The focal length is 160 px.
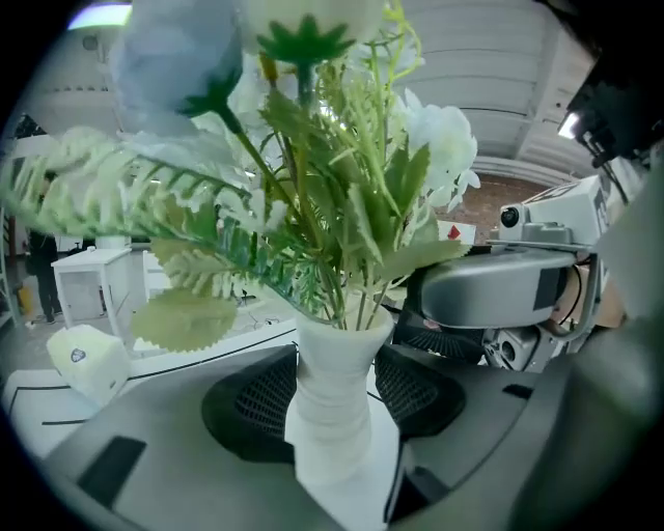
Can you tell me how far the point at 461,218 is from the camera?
1904 mm

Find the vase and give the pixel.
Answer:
(330,437)

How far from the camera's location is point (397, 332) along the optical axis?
2.567 ft

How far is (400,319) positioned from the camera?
0.784 meters
